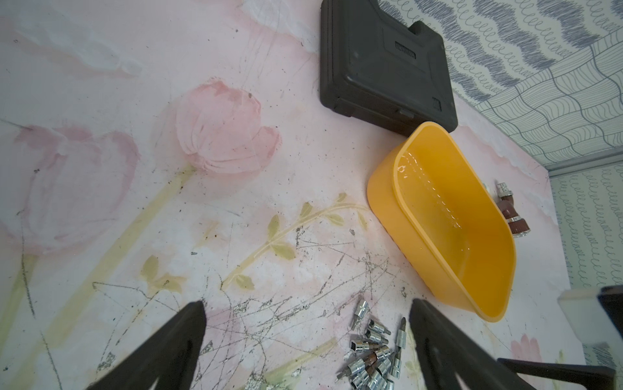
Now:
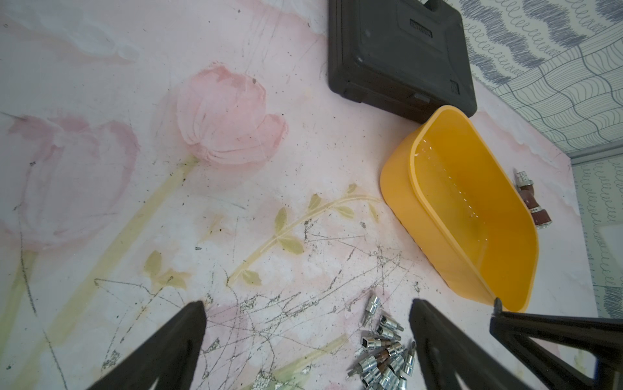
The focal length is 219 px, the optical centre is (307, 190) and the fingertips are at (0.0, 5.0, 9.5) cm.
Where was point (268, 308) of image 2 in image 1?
[261, 311]
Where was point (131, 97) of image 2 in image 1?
[133, 109]
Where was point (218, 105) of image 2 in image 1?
[215, 117]
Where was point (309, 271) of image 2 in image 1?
[300, 276]
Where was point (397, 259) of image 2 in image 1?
[385, 265]
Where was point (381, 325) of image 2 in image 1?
[370, 329]
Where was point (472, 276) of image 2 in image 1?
[452, 283]
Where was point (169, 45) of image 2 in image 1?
[170, 61]
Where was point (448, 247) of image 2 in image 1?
[430, 255]
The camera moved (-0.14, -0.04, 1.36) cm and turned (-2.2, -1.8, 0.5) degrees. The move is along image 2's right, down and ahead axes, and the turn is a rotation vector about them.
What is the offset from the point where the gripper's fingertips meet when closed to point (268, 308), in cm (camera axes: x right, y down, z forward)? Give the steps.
Same point in image 1: (261, 311)
Lens distortion: small
Corrected for the turn = (261, 311) rotated by (2.2, 1.8, -0.5) degrees = (270, 300)
Parallax in y = 300 - 308 = -8 px, too small to triangulate
Estimated depth ~ 20.8 cm
Right of the camera ~ -3.7 cm
Down from the camera ~ 10.5 cm
From the fingertips = (right, down, depth) - fingertips = (-3.7, 10.5, 20.8) - (0.0, 5.0, 9.5) = (-3.7, 5.5, 11.3) cm
Between the fingers? no
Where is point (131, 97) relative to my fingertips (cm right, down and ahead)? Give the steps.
Same point in image 1: (133, 109)
Lens distortion: small
Corrected for the turn = (133, 109) rotated by (2.2, 1.8, -0.5) degrees = (141, 103)
Parallax in x = 141 - 131 = 10 px
Pixels from centre = 141 - 307 = -166 px
Depth = (focal length * move right - pixels from centre * move ahead) / parallax = (219 * (-0.14) - (-166) * 1.36) / 10 = (-30.66 - (-225.76)) / 10 = 195.1 / 10 = 19.5 cm
Right of the camera ~ -15.7 cm
Down from the camera ~ -7.7 cm
From the fingertips = (right, down, depth) - fingertips = (-15.7, -7.7, 19.5) - (0.0, 5.0, 9.5) = (-15.7, -12.7, 10.0) cm
Between the fingers? no
